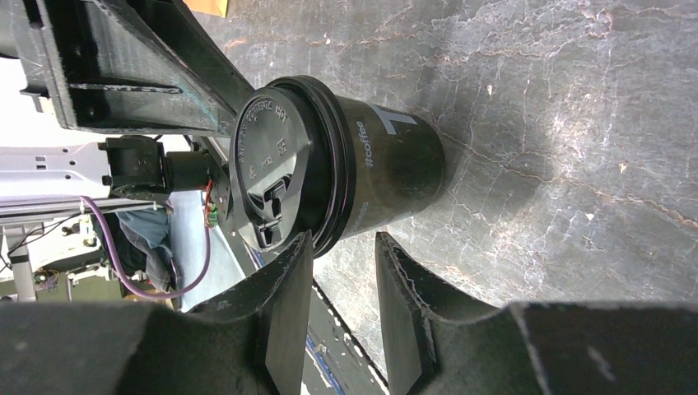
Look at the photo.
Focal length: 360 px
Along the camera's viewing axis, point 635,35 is 0.138 m out.
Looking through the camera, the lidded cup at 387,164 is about 0.173 m away.
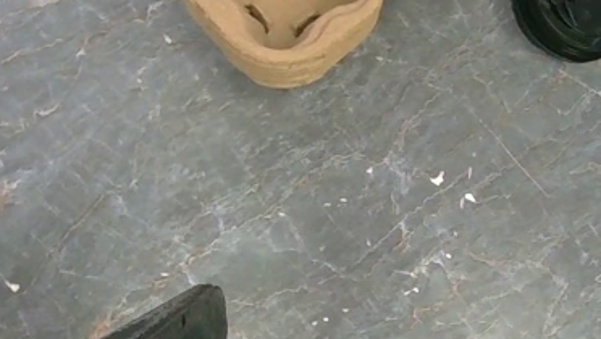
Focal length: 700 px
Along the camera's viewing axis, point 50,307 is 0.444 m out.
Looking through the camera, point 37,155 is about 0.464 m away.
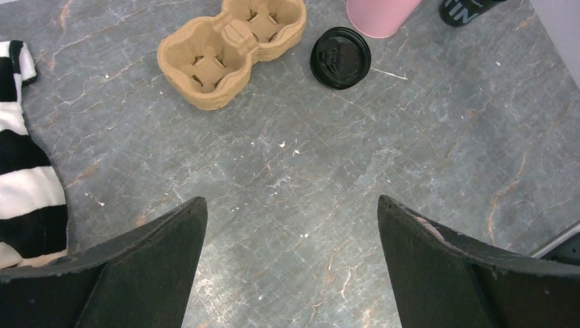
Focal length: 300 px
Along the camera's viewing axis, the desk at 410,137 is 0.504 m out.
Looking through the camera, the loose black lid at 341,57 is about 0.469 m away.
